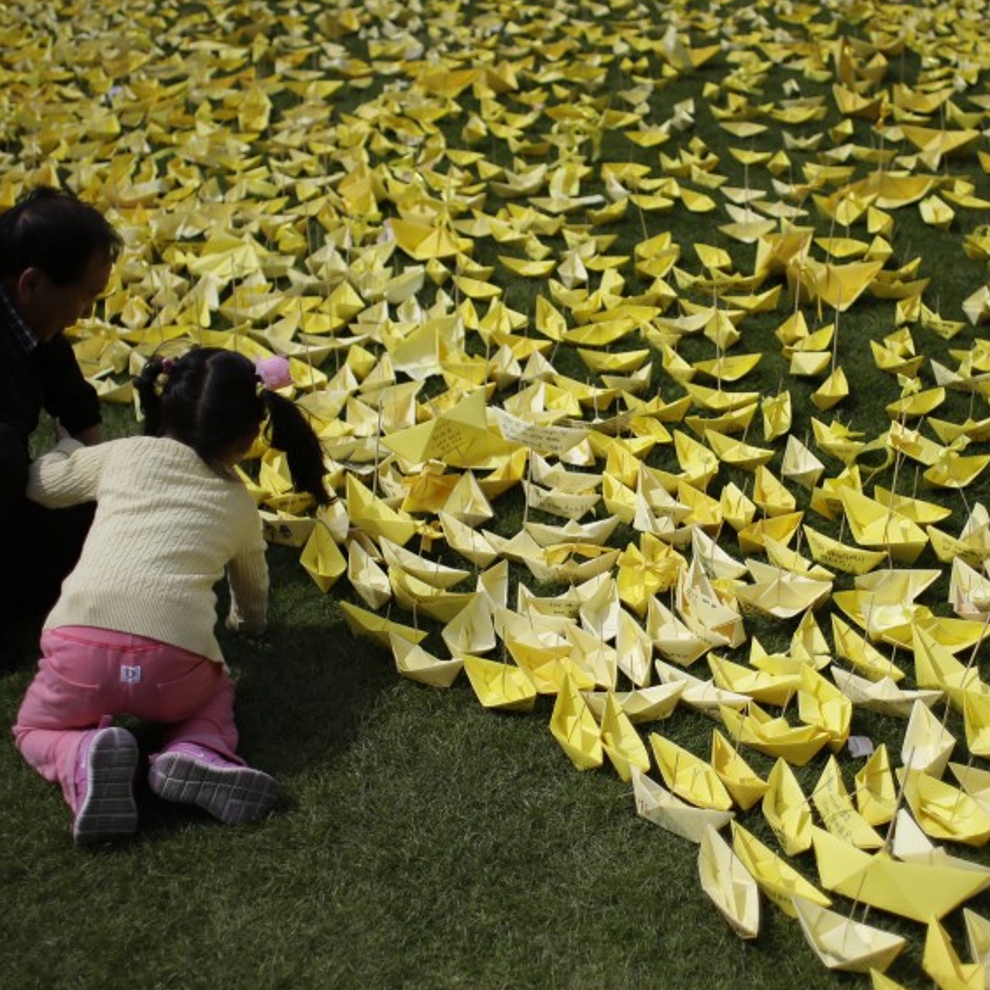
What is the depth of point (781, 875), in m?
1.715
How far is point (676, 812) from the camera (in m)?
1.812
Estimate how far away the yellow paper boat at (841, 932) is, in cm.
160.9
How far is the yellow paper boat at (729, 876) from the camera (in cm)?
169.9
